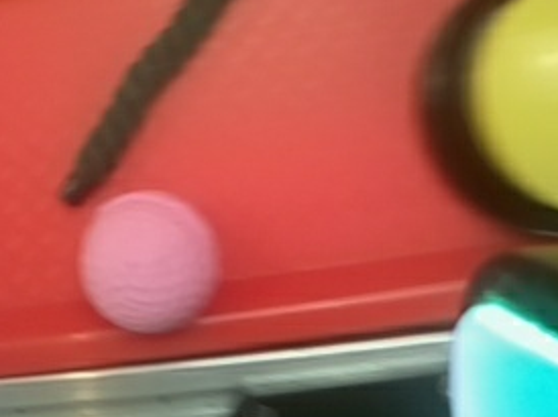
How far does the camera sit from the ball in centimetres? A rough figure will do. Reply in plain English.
The ball lies at roughly 19 centimeters from the camera.

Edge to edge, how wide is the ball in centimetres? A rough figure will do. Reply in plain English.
The real-world width of the ball is close to 4 centimeters.

